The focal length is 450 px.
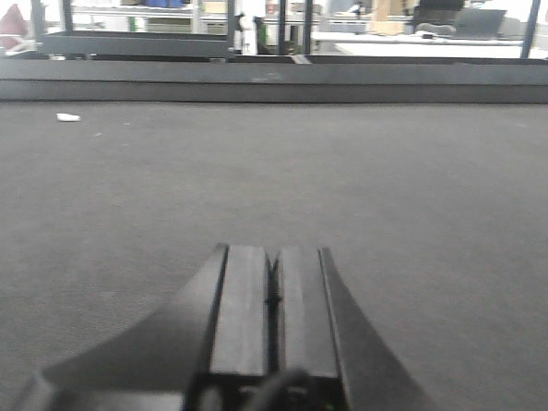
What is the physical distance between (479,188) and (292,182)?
0.749 feet

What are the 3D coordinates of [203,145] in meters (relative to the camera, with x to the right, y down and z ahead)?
(-0.107, -0.091, 0.683)

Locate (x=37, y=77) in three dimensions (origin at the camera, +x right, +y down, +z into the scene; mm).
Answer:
(-466, -253, 877)

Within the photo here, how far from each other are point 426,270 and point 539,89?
821mm

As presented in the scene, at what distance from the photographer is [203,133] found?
741mm

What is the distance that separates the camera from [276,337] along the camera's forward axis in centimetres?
8.3

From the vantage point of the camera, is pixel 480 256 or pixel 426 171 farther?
pixel 426 171

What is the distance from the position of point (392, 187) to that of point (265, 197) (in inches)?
6.27

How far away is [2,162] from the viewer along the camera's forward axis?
58.7cm

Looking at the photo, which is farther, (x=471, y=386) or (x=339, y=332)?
(x=471, y=386)

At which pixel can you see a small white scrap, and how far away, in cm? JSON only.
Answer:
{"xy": [66, 116], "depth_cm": 79.7}

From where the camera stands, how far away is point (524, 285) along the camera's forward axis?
0.376 m

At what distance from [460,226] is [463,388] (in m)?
0.226

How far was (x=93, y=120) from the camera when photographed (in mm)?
781

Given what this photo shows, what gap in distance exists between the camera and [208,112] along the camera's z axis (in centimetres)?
85.7

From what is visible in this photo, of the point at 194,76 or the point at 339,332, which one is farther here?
the point at 194,76

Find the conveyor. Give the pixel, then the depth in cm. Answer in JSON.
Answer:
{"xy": [117, 190], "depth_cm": 51.9}

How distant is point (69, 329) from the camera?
0.306 metres

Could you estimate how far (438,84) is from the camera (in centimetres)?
96.7
